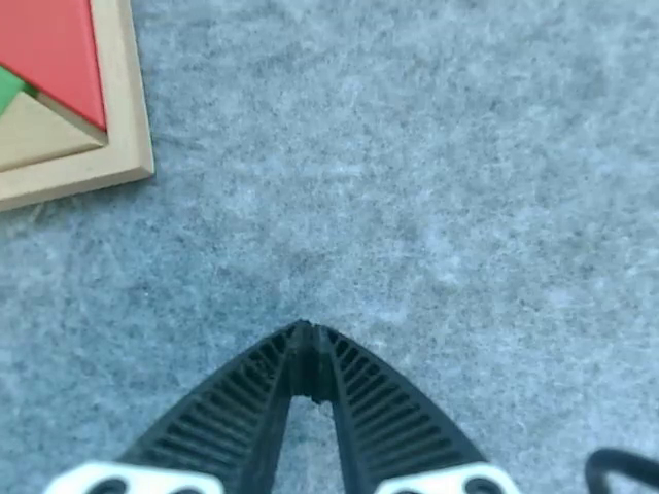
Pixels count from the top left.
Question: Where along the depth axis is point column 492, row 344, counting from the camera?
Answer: 13.4 cm

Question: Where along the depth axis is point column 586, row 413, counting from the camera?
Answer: 12.9 cm

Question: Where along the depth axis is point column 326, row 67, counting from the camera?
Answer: 15.1 cm

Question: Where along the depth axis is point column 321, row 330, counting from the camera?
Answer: 12.2 cm

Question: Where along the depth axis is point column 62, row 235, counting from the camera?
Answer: 14.9 cm

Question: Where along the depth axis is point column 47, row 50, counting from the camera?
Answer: 14.7 cm

